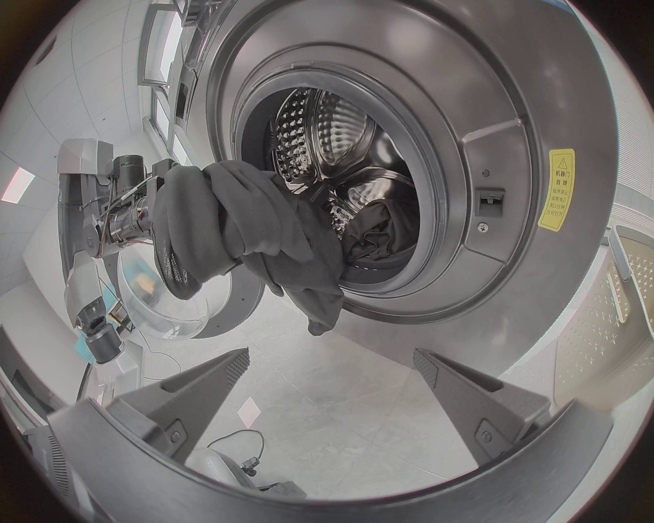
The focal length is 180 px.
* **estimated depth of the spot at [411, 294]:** 0.22 meters.
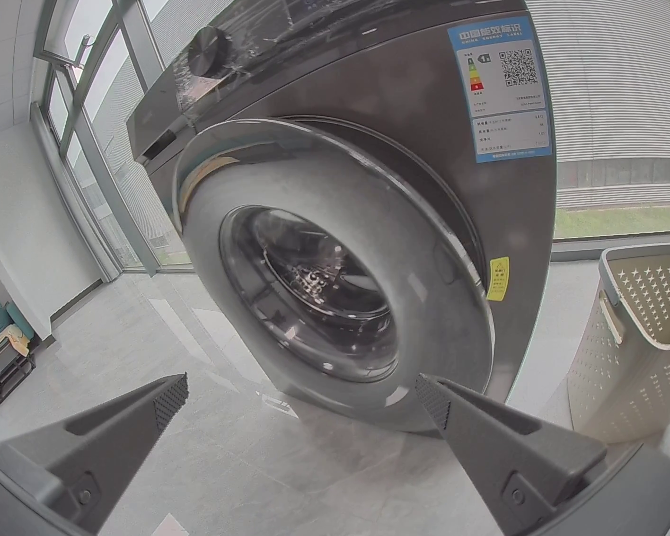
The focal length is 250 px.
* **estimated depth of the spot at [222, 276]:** 0.42 meters.
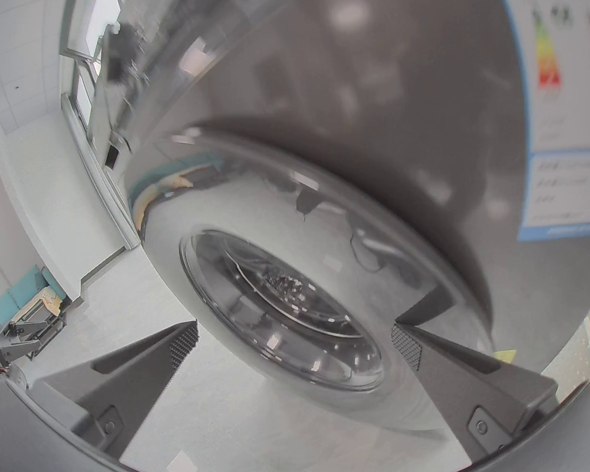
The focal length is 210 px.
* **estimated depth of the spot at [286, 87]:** 0.07 meters.
